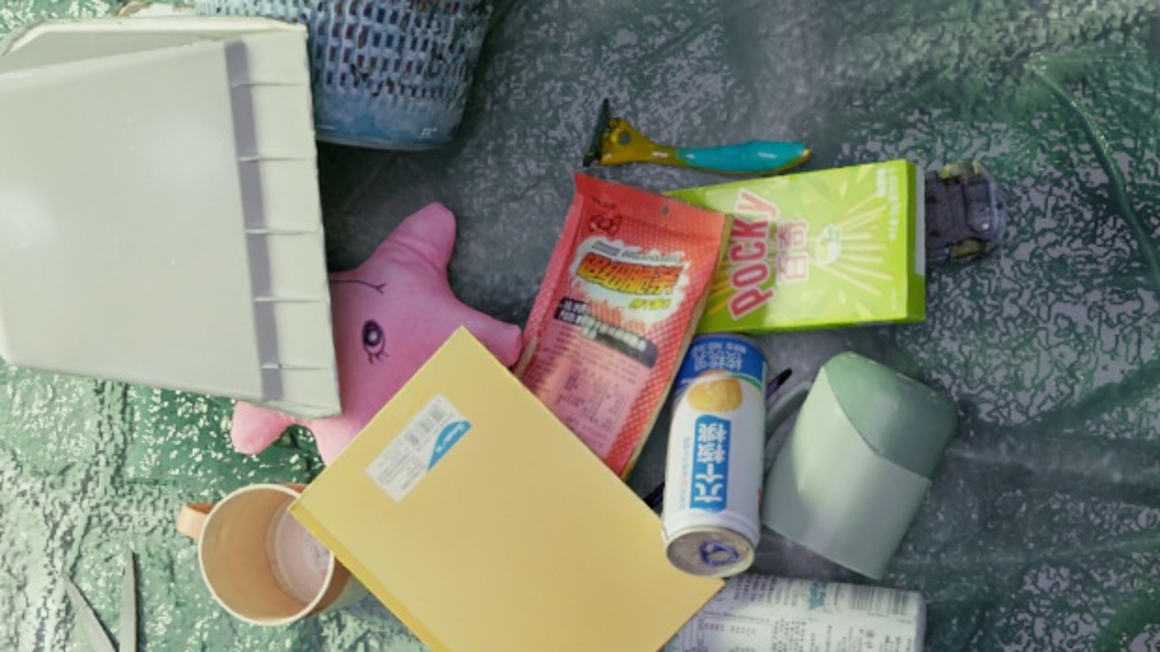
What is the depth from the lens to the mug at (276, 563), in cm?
103.5
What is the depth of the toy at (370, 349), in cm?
102.5
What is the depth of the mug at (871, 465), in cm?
96.2
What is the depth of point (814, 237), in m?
0.946
